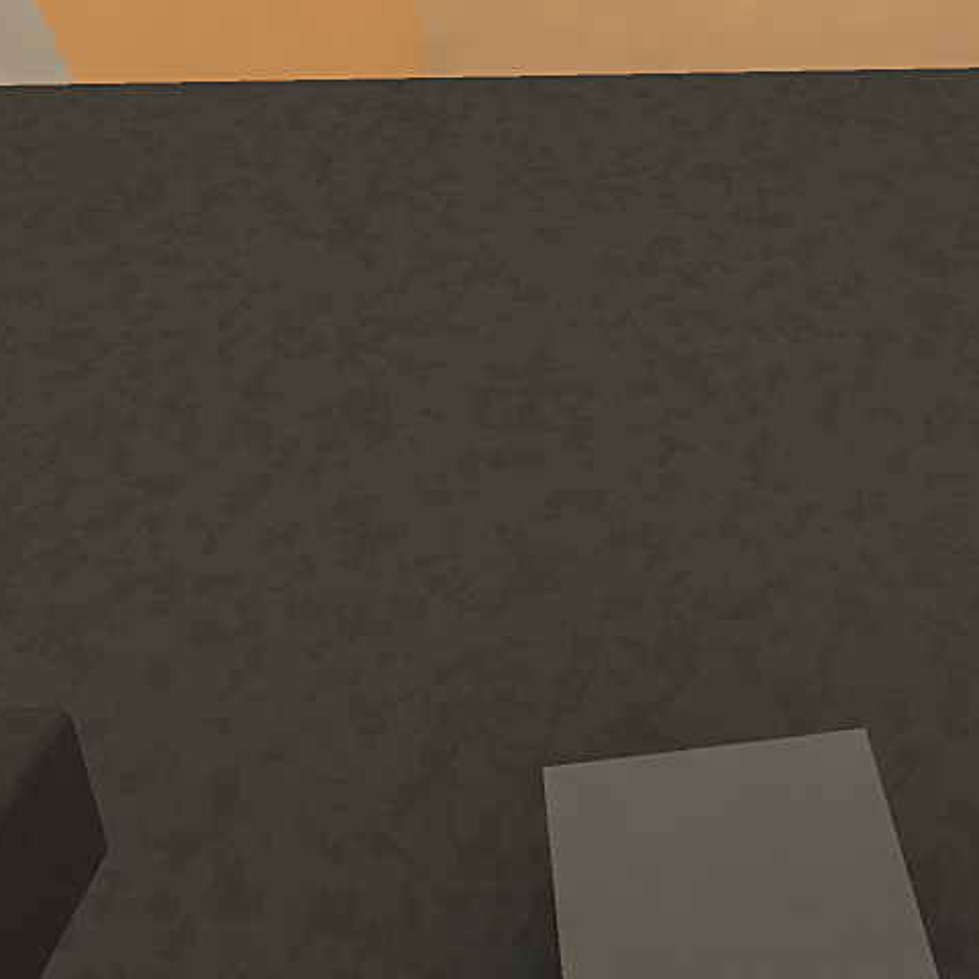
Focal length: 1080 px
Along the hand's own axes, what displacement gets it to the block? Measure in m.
0.016 right, 0.030 down, 0.019 forward
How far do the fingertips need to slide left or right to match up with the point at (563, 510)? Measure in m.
0.009 left
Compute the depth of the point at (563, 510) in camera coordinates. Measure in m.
0.222
